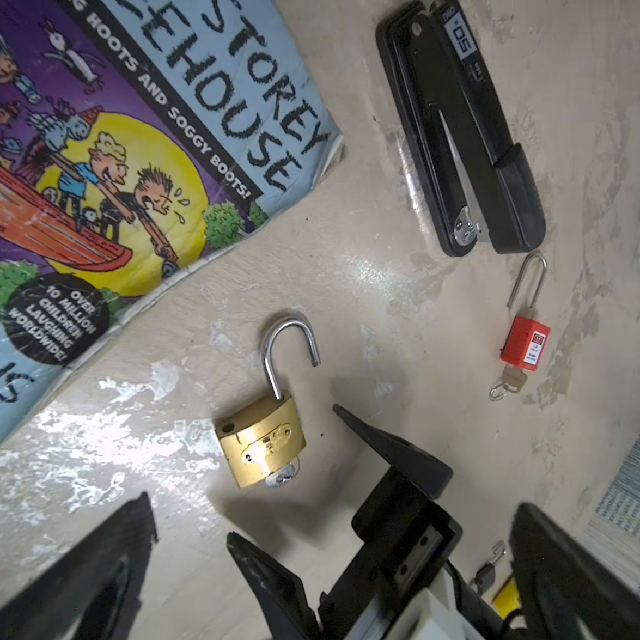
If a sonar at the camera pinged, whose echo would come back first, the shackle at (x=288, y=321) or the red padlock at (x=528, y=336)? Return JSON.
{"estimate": "the shackle"}
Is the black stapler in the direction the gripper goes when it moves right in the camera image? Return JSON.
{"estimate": "yes"}
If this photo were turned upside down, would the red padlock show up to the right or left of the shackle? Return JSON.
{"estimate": "left"}
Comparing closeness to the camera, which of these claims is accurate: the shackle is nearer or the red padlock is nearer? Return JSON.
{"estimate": "the shackle is nearer"}
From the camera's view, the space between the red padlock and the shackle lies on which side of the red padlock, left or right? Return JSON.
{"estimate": "left"}
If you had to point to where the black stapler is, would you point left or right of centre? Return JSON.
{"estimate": "right"}
